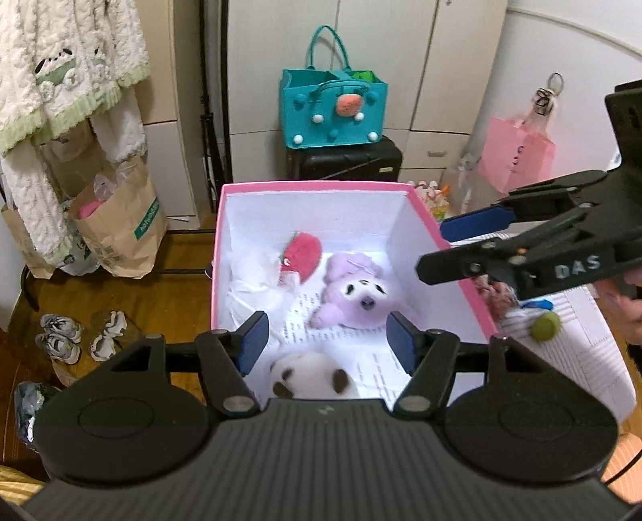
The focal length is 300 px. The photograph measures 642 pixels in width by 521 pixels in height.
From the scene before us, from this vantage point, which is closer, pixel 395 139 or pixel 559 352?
pixel 559 352

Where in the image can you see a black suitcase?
(344, 161)

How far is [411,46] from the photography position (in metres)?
0.83

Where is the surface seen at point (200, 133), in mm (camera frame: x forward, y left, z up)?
(1107, 512, 473)

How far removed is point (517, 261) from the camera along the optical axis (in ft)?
0.36

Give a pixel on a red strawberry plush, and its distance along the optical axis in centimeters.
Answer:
(303,254), 31.5 centimeters

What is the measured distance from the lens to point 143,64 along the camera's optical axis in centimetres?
62.7

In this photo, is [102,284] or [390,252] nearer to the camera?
[390,252]

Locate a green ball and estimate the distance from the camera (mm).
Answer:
(544, 327), 306 mm

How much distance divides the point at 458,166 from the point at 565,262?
131.7 centimetres

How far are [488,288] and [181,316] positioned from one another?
1011 mm

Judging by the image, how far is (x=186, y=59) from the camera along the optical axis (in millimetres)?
833

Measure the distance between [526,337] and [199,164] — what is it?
124.1 centimetres

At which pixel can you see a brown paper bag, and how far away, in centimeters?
[120,227], 76.8 centimeters

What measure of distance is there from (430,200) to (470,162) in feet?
0.85

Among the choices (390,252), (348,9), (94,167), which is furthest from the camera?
(94,167)

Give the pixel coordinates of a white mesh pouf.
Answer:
(257,280)

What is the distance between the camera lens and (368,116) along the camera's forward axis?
808mm

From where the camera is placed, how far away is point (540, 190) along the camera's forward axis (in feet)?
0.58

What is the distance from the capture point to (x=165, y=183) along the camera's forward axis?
108.1 cm

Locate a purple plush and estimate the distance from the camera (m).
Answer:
(354,287), 0.302 m

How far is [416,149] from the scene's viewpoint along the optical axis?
1.18m

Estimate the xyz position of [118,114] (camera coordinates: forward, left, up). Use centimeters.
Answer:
(73.1, 66.9, 43.4)
